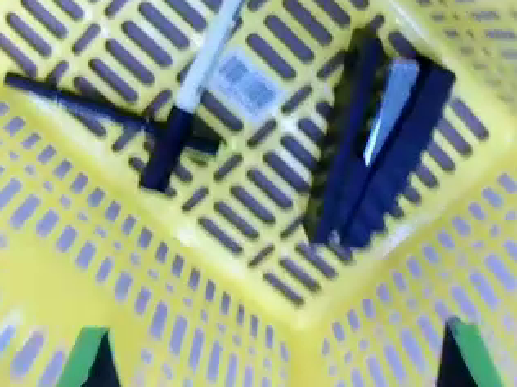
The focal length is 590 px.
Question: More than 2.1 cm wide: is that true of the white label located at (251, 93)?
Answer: Yes

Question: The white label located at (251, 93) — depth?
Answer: Roughly 32.0 cm

